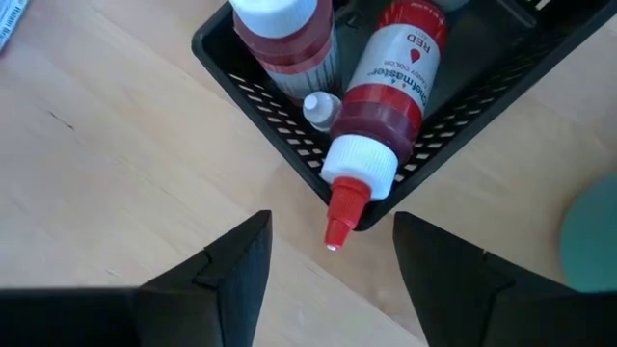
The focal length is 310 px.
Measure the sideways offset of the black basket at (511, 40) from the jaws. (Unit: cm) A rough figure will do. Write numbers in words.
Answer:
right ten centimetres
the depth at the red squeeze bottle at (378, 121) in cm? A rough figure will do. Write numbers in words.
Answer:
twelve centimetres
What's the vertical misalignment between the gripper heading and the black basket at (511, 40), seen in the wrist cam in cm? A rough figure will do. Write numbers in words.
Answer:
up six centimetres
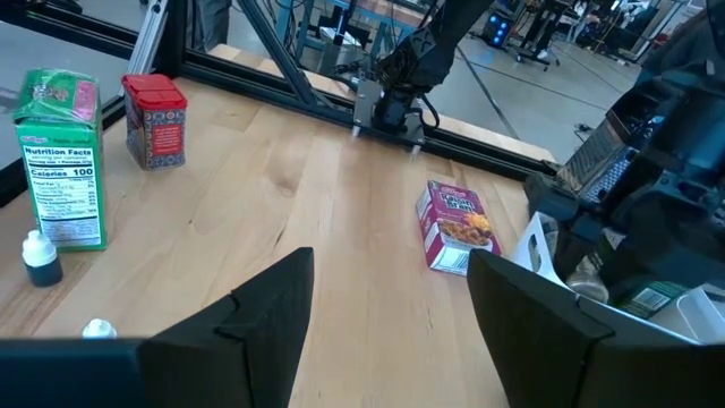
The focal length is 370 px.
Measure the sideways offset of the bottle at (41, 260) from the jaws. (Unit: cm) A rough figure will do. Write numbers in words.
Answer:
left twenty-four centimetres
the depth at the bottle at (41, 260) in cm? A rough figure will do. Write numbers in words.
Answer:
twenty-six centimetres
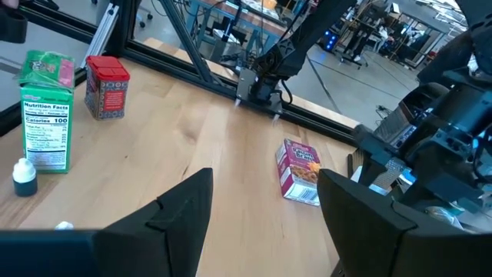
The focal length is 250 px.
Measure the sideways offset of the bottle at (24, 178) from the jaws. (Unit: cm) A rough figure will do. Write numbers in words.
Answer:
left twenty-four centimetres
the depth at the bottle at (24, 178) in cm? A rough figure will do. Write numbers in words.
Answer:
twenty-six centimetres
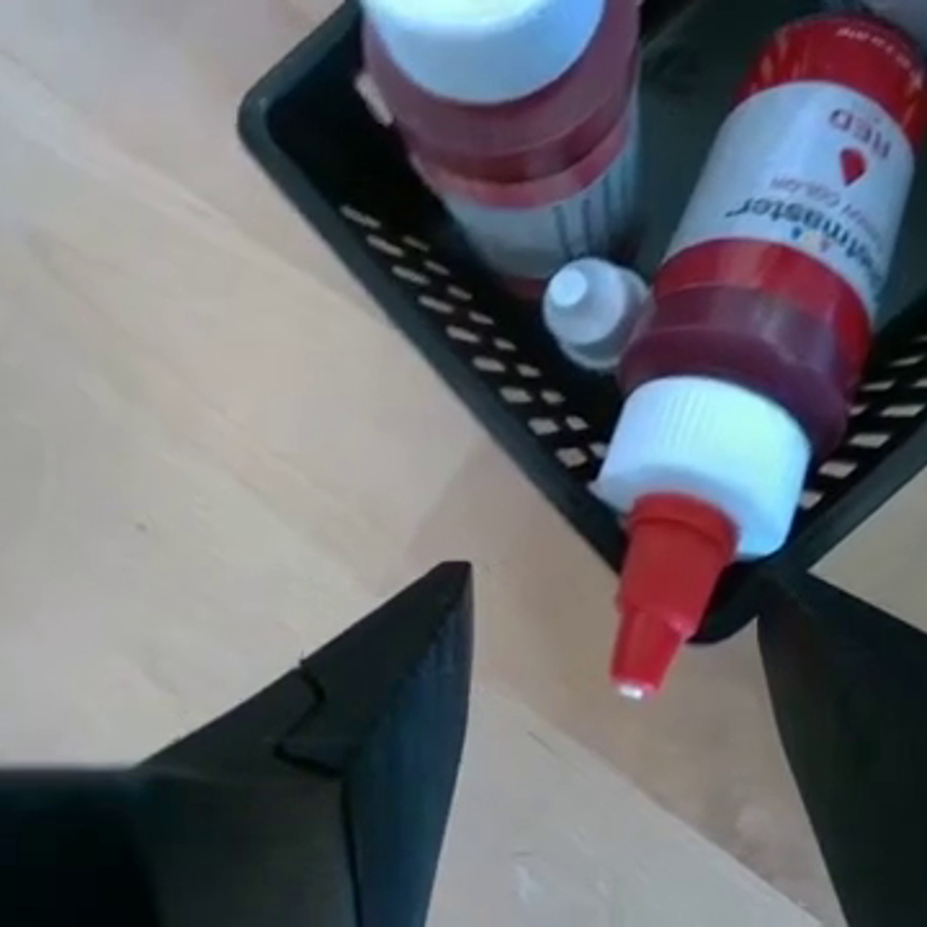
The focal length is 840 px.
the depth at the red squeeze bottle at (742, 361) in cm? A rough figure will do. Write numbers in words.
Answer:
twelve centimetres
